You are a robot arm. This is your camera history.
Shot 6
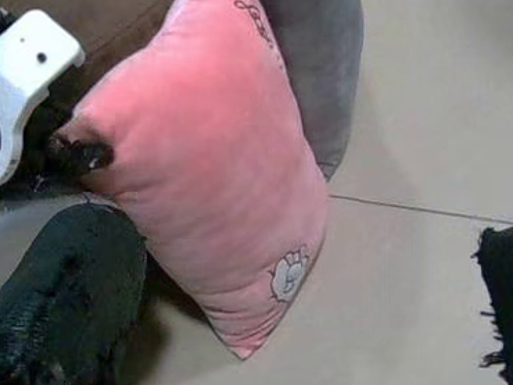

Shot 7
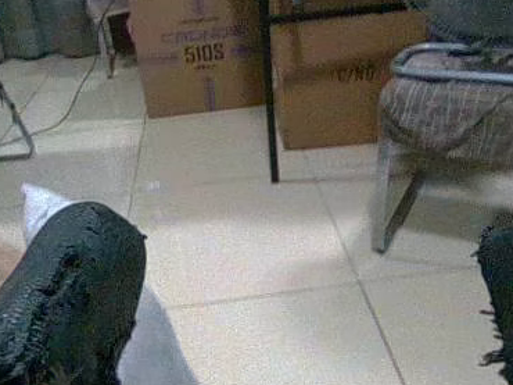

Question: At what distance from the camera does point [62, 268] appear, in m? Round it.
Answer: Approximately 0.08 m

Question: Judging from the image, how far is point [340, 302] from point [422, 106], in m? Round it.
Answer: Approximately 0.44 m

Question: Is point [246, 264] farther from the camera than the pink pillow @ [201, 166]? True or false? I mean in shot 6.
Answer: True

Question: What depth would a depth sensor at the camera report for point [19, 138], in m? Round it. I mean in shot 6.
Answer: Approximately 0.37 m

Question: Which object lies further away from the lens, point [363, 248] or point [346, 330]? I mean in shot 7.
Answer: Point [363, 248]

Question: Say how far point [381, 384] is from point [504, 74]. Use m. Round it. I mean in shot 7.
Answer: Approximately 0.63 m

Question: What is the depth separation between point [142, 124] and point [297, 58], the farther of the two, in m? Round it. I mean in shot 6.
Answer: Approximately 0.21 m

